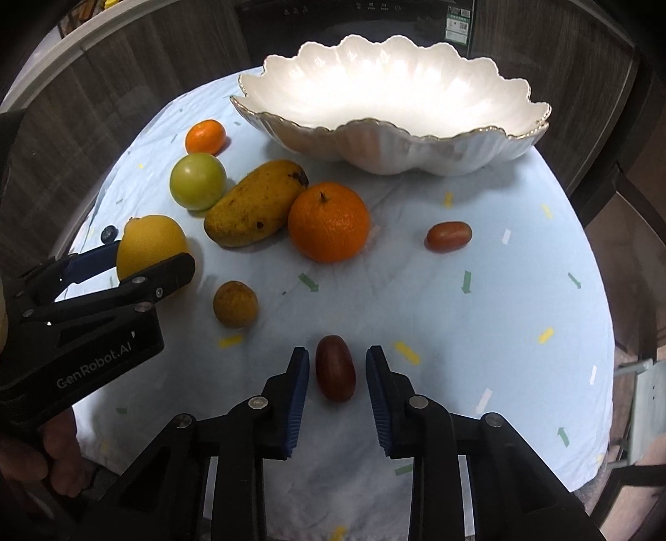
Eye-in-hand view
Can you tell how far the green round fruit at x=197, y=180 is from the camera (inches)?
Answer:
~6.2 in.
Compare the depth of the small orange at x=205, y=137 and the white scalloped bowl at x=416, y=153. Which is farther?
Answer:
The small orange.
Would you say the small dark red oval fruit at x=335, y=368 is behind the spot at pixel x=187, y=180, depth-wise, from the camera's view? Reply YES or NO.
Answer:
NO.
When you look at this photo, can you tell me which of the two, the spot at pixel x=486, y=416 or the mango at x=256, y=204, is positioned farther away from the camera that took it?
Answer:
The mango at x=256, y=204.
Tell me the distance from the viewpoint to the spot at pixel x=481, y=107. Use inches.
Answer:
~7.6 in.
